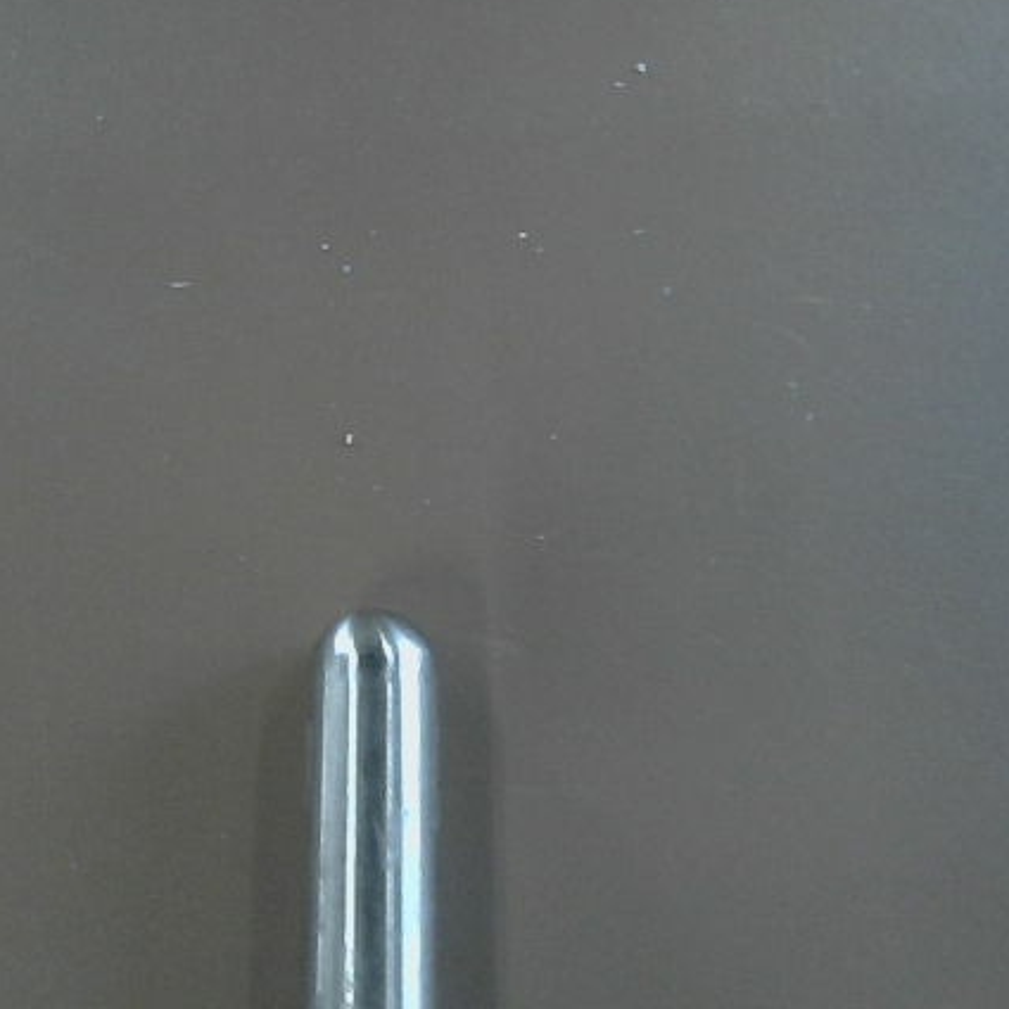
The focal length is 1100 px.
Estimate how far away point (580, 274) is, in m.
0.239
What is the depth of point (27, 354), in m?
0.231
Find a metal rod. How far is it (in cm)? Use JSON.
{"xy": [378, 722], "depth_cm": 20.4}
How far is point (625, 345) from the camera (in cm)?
23.7
